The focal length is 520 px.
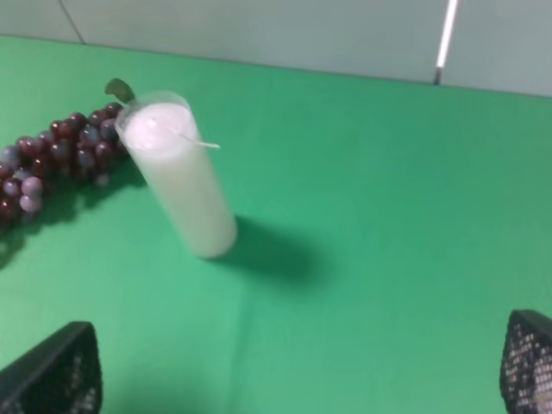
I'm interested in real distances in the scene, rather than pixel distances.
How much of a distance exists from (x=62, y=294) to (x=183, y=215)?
0.481 ft

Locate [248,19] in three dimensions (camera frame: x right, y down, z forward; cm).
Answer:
(-2.4, -19.4, 53.0)

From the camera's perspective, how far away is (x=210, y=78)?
0.583m

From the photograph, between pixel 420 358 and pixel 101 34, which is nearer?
pixel 420 358

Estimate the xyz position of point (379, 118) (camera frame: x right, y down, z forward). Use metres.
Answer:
(0.107, -0.092, 0.520)

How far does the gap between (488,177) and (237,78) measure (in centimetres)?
28.1

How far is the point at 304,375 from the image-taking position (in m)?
0.392

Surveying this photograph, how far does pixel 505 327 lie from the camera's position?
0.396 meters

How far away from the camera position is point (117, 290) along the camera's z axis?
0.450 meters

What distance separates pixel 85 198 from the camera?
0.508 meters

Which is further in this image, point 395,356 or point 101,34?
point 101,34

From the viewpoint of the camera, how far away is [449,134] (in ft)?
1.636

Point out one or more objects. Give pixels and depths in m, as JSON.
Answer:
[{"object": "candle", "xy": [181, 178], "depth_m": 0.353}]

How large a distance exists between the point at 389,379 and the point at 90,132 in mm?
343

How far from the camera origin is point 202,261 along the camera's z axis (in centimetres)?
45.5

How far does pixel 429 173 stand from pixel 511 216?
0.254 ft

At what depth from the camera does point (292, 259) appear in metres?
0.446

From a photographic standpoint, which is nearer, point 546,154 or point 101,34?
point 546,154
